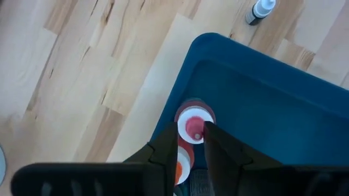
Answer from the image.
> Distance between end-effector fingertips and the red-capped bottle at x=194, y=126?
12 mm.
